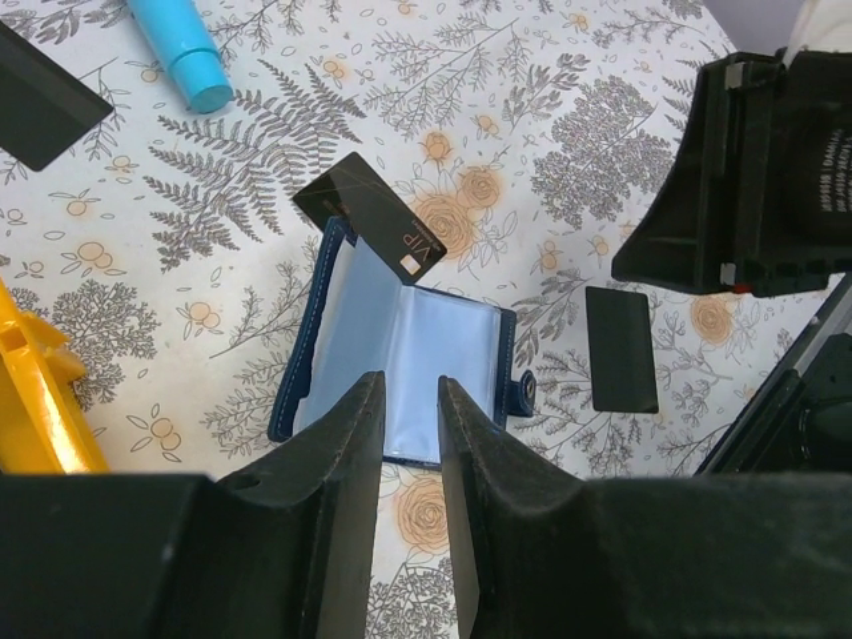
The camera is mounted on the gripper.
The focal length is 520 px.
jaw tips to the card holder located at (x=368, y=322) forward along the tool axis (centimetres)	8.4
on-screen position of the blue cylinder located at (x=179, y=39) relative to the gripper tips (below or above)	above
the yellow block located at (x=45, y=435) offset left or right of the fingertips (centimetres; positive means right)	-12.1
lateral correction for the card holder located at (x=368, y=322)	left
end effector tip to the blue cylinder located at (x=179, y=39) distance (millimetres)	240
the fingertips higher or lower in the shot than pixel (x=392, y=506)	higher
